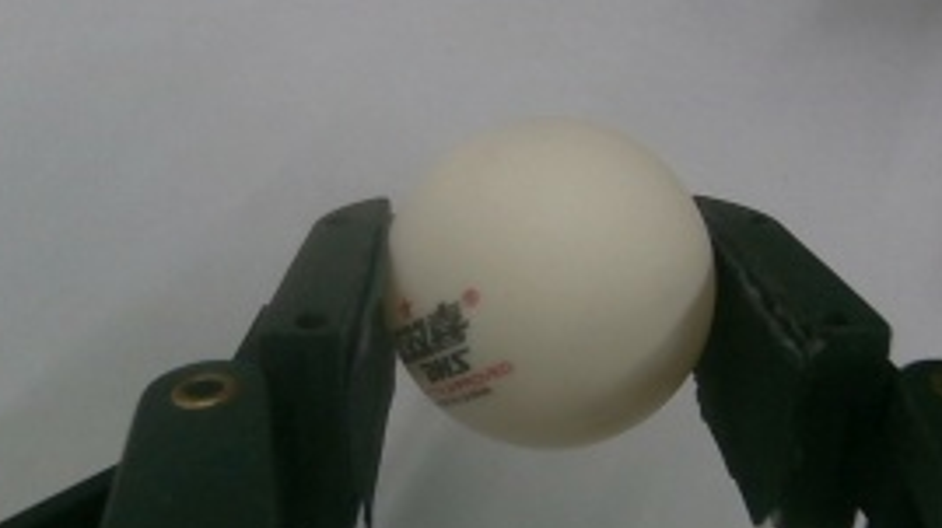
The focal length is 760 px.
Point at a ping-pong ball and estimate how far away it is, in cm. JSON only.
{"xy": [551, 253], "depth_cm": 7.1}
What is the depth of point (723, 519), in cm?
15.3
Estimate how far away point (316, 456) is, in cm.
7.5
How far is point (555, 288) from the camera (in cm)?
7.0
